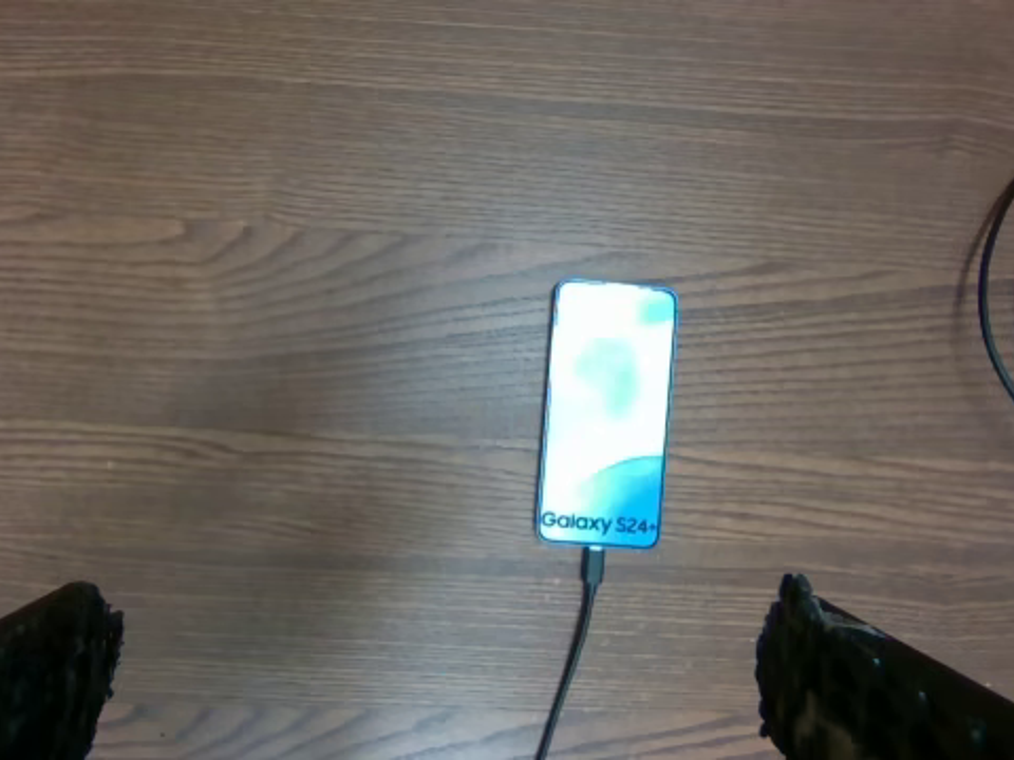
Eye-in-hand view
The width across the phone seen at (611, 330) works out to 7.5 centimeters.
